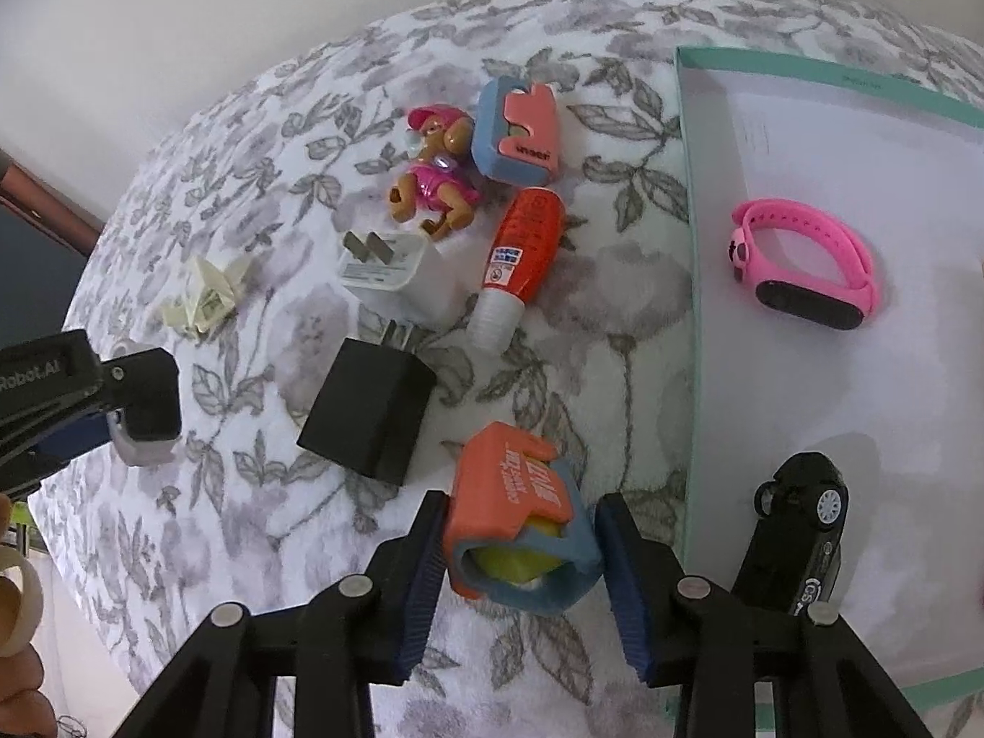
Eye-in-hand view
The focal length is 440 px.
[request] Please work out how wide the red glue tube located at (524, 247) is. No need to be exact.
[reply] Probably around 24 mm.
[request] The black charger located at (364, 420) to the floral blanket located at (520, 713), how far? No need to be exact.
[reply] Roughly 129 mm in a straight line.
